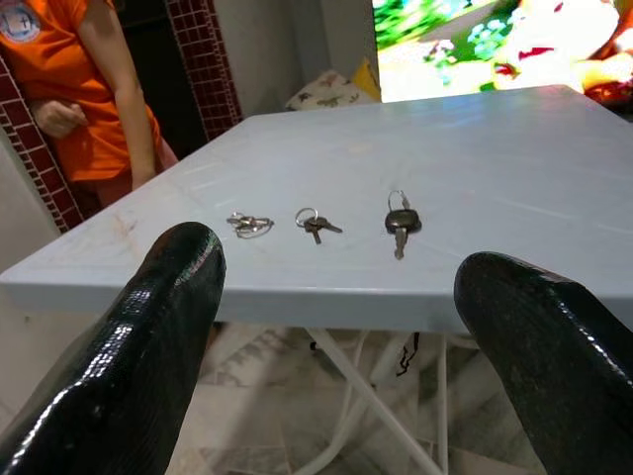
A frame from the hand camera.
Operator: What's the camera's distance to pixel (x=421, y=120)?
Robot: 84.9 centimetres.
Operator: Depth comparison between pixel (x=50, y=64) and pixel (x=163, y=146): which is farther?
Robot: Probably pixel (x=163, y=146).
Operator: From where the camera is, is pixel (x=465, y=109) the more distant one compared to pixel (x=177, y=204)?
Robot: yes
Operator: Of the two, pixel (x=201, y=164) and pixel (x=316, y=237), which is closest to the camera?
Robot: Pixel (x=316, y=237) is nearer.
